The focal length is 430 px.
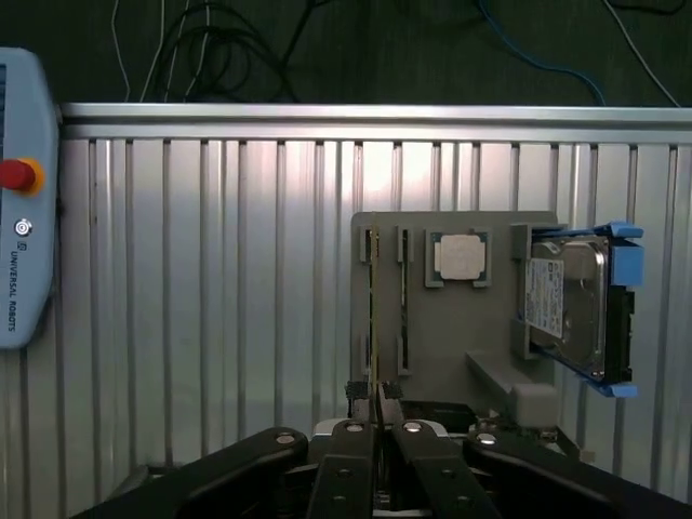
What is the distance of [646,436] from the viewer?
0.442 meters

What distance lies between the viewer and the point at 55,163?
41.9 centimetres

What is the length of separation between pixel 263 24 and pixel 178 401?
119.2 centimetres

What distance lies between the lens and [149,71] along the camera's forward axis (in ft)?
4.225

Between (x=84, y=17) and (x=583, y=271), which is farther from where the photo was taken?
(x=84, y=17)

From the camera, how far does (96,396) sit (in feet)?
1.497

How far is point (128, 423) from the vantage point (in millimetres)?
456

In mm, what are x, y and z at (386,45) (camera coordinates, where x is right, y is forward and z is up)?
(124, 1257, 651)

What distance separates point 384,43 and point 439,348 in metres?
1.109

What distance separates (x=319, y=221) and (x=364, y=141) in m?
0.095

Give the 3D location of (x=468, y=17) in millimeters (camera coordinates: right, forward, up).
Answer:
(368, 1253, 734)

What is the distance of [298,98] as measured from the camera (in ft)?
4.167

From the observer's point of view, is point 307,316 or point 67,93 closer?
point 307,316

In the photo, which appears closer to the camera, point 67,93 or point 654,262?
point 654,262

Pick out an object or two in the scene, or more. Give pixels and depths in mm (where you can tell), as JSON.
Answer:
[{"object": "square processor", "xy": [462, 257], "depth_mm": 417}, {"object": "holder", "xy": [433, 336], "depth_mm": 434}, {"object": "blue-edged caddy", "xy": [619, 307], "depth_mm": 283}, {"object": "ram", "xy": [372, 307]}, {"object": "teach pendant", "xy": [21, 196], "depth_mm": 412}]

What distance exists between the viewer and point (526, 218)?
42.8cm

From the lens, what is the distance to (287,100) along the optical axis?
1272 millimetres

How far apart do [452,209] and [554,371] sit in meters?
0.197
